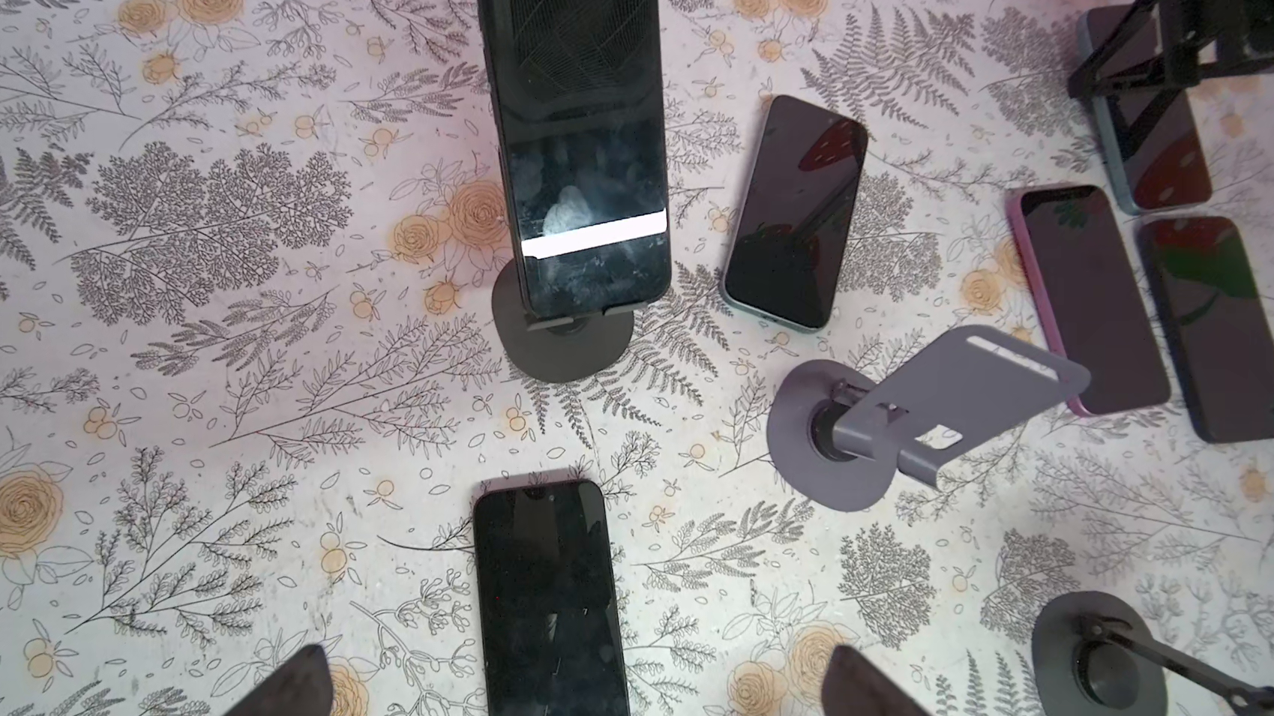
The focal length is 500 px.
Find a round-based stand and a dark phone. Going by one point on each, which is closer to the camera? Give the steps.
Round-based stand: pixel (568, 352), depth ≈ 29.1 cm
Dark phone: pixel (1063, 223), depth ≈ 32.9 cm
Comparison: 29.1 < 32.9
Answer: round-based stand
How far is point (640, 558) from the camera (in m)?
0.275
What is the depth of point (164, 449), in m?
0.261
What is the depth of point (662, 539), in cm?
27.7
